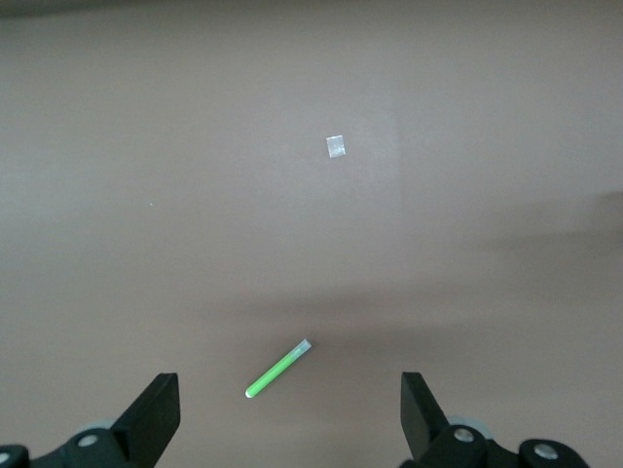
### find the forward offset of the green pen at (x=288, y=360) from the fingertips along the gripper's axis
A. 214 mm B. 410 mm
B

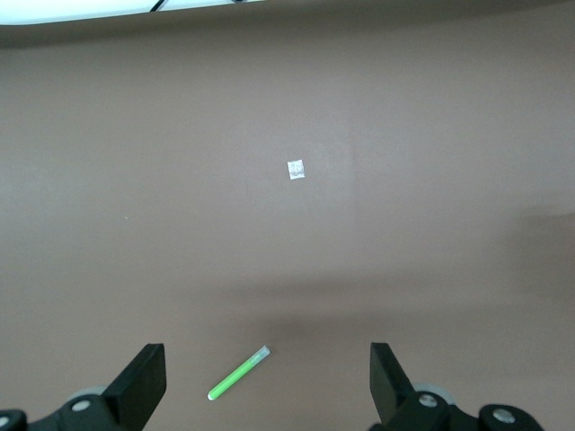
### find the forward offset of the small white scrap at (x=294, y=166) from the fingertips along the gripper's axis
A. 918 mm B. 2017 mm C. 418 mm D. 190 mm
C

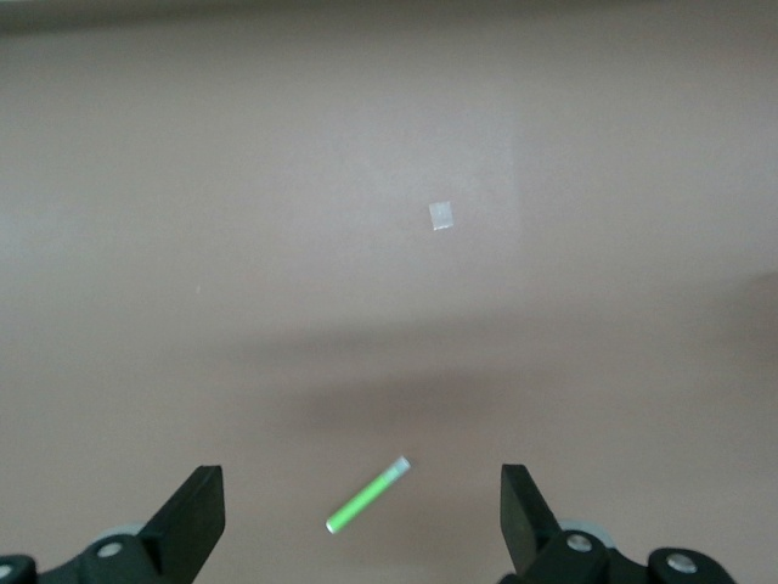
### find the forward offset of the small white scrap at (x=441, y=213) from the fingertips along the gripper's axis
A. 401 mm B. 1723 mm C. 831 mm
A

